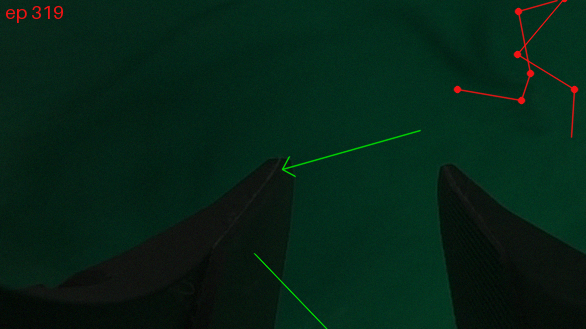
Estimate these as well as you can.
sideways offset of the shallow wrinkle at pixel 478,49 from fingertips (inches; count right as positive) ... 2
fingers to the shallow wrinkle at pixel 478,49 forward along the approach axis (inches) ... 3
